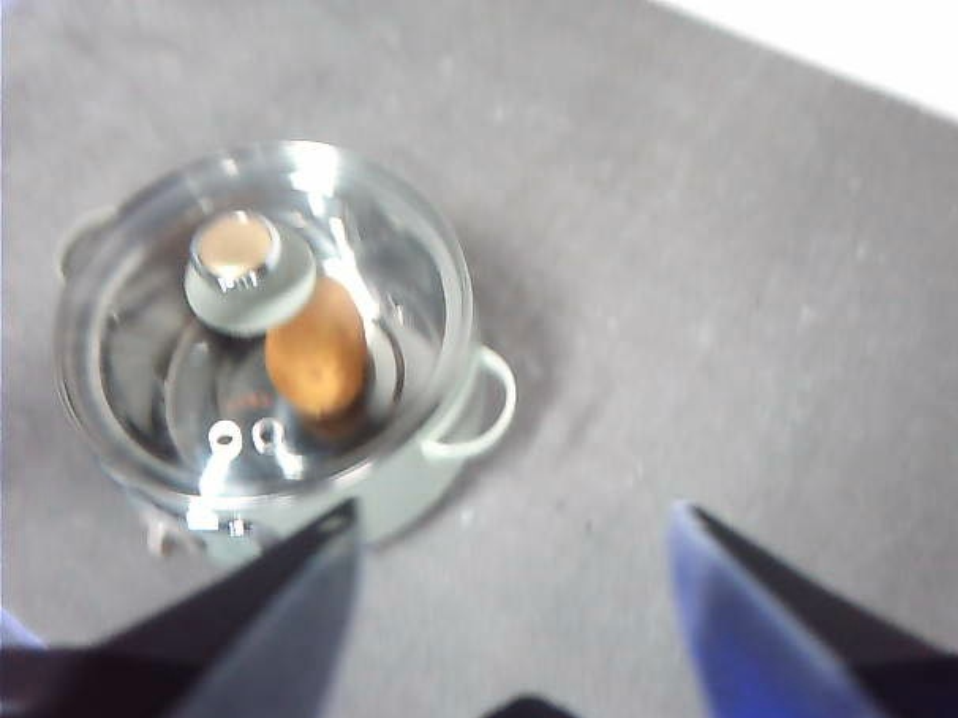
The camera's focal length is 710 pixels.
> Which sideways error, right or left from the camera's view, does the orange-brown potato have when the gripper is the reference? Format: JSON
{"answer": "left"}
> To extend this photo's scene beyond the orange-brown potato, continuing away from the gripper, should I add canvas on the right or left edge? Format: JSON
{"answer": "left"}
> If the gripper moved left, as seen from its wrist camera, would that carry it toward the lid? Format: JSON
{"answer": "yes"}
